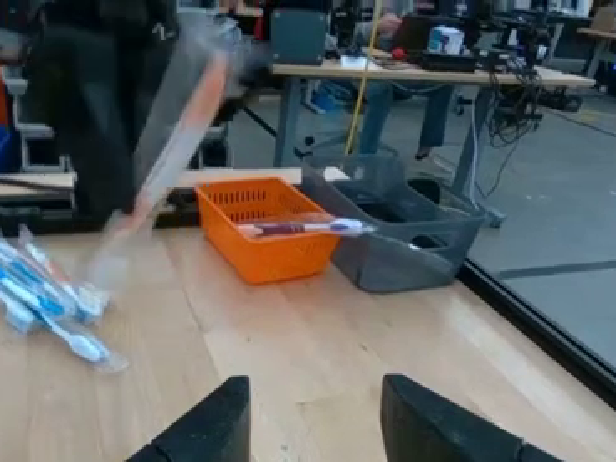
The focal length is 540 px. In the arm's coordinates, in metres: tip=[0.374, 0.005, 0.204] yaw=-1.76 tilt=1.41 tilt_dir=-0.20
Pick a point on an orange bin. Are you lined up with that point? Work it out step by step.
Orange bin: pixel (272, 260)
Going straight down, the gripper lands: below the picture
Gap right in the picture: about 0.007 m
Gap up in the picture: about 0.392 m
Picture right, in the arm's axes = (cos(yaw), sin(yaw)) = (cos(-1.76), sin(-1.76)) = (-0.188, -0.982)
Picture up, in the arm's axes = (-sin(yaw), cos(yaw)) = (0.982, -0.188)
Move = gap right * picture right + gap up * picture up = 0.007 * (-0.188, -0.982) + 0.392 * (0.982, -0.188) = (0.384, -0.081) m
Target = tip + move = (0.374, 0.005) + (0.384, -0.081) = (0.758, -0.076) m
Length of the move = sqrt(0.384^2 + (-0.081)^2) = 0.392 m
Lined up (within 0.02 m)? 0.392 >= 0.02, so no
